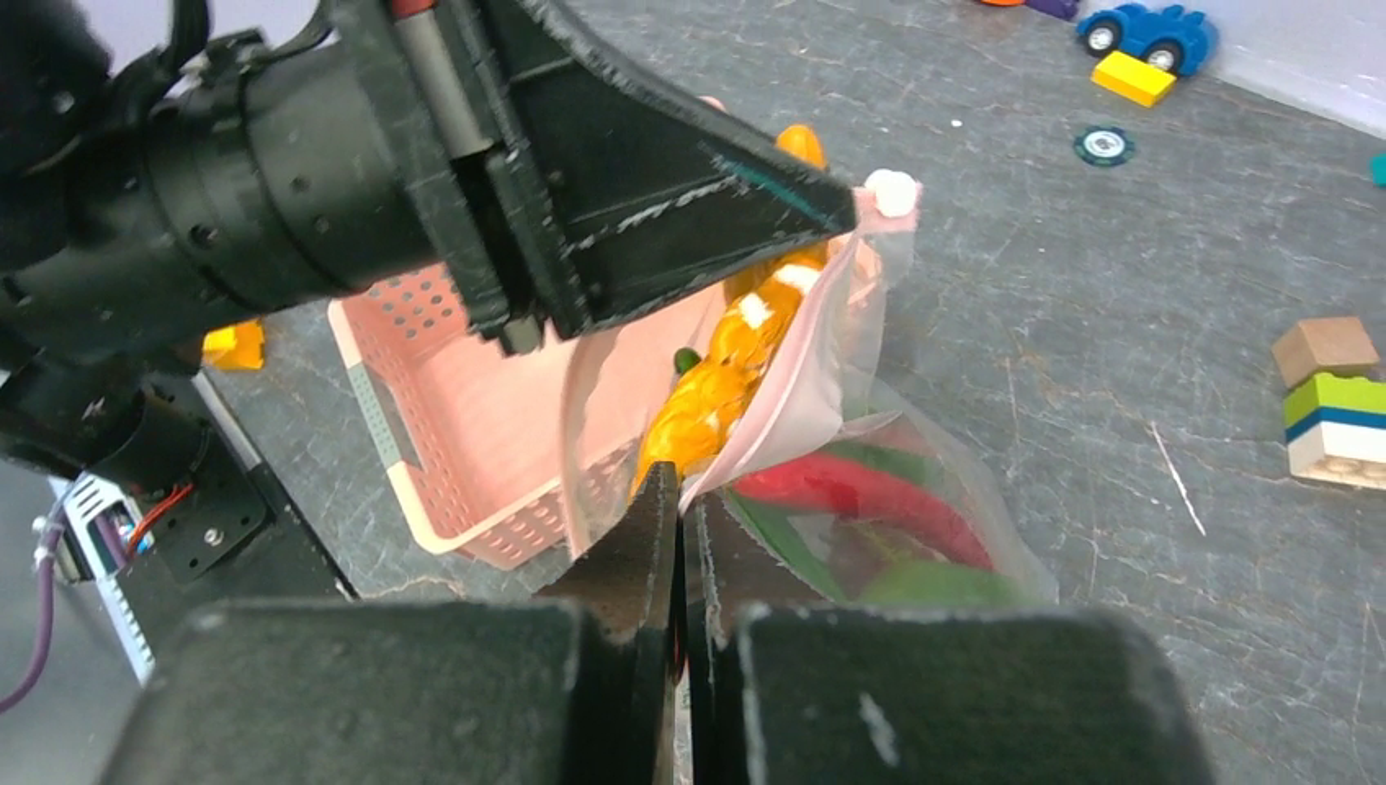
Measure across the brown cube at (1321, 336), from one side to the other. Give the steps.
True size ~ 3.1 cm
Edges: (1318, 318), (1328, 370)
Size in pixels = sqrt((1328 - 1318)**2 + (370 - 318)**2) = 53 px
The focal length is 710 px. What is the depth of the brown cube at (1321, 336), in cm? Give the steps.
Depth = focal length * true size / size in pixels = 710 * 3.1 / 53 = 41.5 cm
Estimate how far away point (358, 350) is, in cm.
42.9
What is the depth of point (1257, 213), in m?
0.473
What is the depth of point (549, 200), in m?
0.164
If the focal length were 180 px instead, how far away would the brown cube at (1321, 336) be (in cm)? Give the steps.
Depth = focal length * true size / size in pixels = 180 * 3.1 / 53 = 10.5 cm
